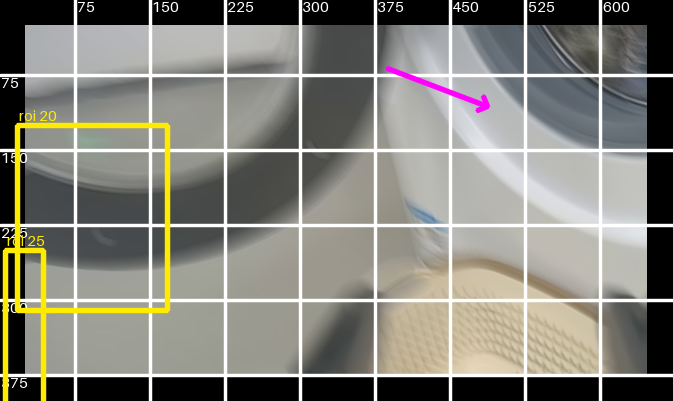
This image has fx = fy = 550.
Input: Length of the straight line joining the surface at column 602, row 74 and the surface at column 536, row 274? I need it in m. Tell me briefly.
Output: Looks like 0.218 metres.
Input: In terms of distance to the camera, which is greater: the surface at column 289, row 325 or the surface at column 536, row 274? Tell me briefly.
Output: It's the surface at column 289, row 325.
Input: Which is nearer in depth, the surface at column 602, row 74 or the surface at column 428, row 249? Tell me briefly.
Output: Looks like the surface at column 602, row 74.
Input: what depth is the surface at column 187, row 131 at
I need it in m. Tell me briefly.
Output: Its depth is about 0.484 metres.
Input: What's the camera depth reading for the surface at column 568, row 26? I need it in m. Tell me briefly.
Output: Approximately 0.525 metres.
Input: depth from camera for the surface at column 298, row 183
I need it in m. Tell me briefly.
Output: 0.549 metres.
